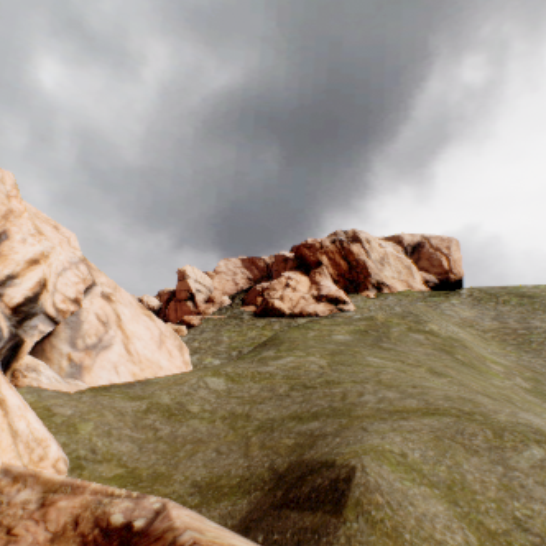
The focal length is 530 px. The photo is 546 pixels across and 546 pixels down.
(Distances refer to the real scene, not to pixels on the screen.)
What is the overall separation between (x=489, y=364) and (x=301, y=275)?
47218 millimetres

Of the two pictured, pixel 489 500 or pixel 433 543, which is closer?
pixel 433 543

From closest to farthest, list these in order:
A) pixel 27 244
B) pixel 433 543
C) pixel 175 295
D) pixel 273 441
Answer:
pixel 433 543 → pixel 273 441 → pixel 27 244 → pixel 175 295

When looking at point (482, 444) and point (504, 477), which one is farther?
point (482, 444)

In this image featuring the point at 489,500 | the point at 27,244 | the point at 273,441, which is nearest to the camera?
the point at 489,500

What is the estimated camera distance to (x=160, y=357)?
2436 centimetres

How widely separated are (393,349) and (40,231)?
1647 cm

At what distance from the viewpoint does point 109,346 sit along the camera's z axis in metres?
21.0

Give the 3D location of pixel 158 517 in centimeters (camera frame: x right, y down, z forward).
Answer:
(-157, 335, 687)

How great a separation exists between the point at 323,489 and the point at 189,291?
224 feet

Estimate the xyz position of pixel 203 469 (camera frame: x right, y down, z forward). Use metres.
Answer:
(-1.52, 4.28, 10.98)

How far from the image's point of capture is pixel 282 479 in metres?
9.30

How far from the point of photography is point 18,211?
53.7 feet

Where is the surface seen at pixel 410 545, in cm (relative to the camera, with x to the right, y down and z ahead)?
(175, 350, 646)

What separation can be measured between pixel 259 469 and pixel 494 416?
5225mm

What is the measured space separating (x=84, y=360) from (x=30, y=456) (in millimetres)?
10171

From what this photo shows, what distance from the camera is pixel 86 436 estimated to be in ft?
40.6

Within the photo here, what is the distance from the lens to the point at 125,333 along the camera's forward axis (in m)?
22.3

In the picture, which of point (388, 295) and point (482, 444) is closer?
point (482, 444)

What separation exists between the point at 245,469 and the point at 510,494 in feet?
16.0

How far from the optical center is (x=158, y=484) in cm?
1049

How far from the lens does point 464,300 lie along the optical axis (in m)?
66.9

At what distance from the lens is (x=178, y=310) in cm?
7436
